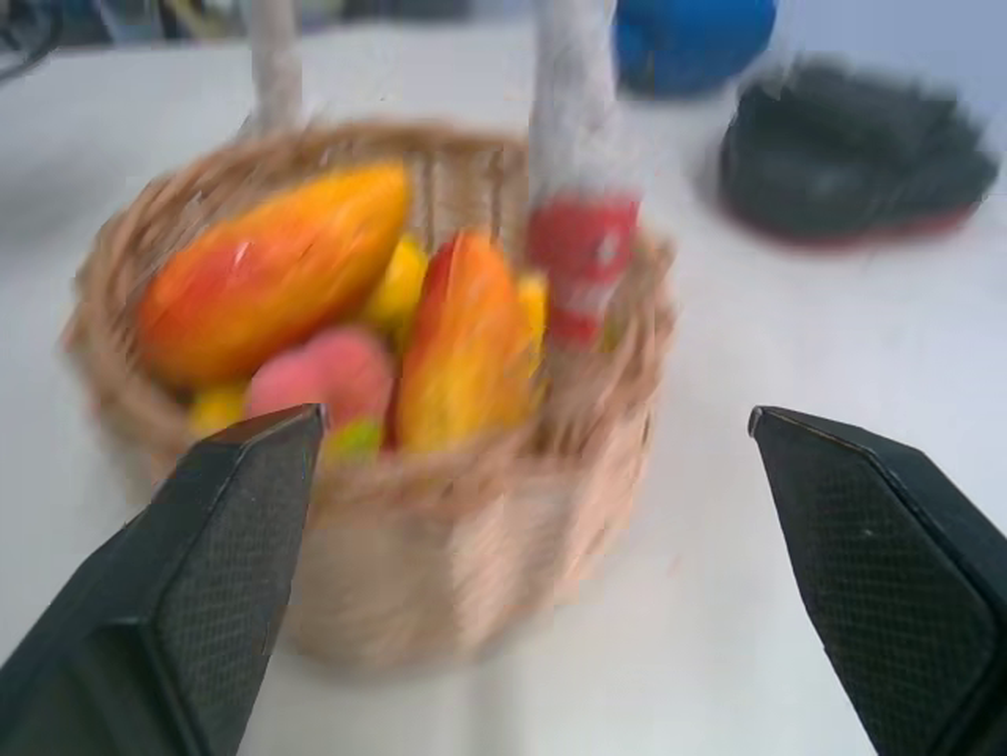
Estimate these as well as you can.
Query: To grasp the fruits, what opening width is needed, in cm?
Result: 4.7 centimetres.
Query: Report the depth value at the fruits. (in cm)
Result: 20.3 centimetres.
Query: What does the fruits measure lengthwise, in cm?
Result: 10.9 centimetres.
